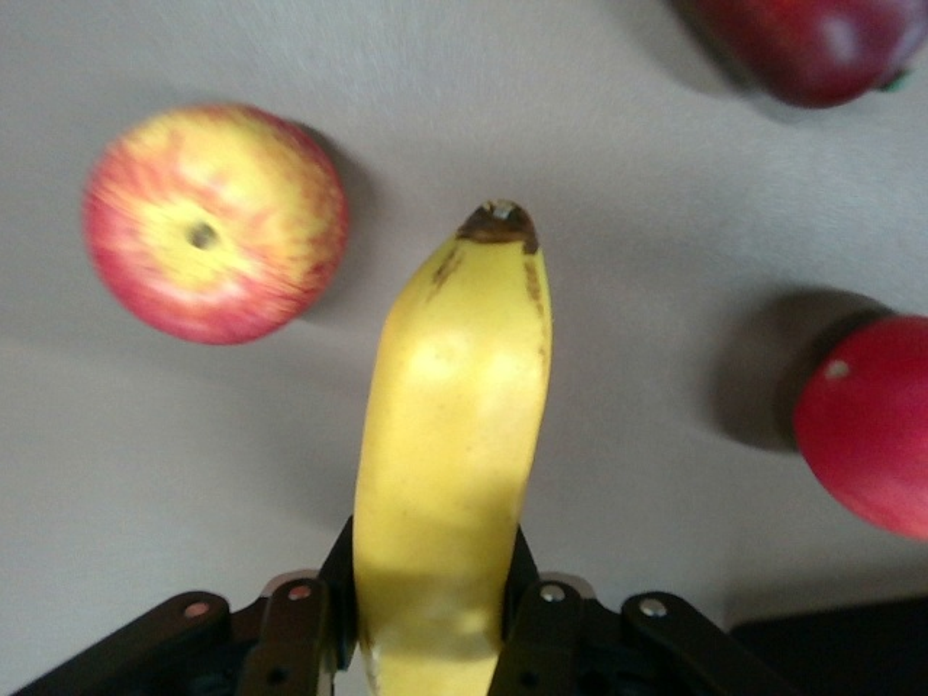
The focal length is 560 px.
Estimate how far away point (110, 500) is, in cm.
27.2
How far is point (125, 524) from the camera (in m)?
0.28
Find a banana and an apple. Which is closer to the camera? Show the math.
Banana: at (458, 383), depth ≈ 10.4 cm
Apple: at (218, 206), depth ≈ 14.9 cm
Comparison: 10.4 < 14.9
Closer: banana
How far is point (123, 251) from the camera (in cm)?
15.5
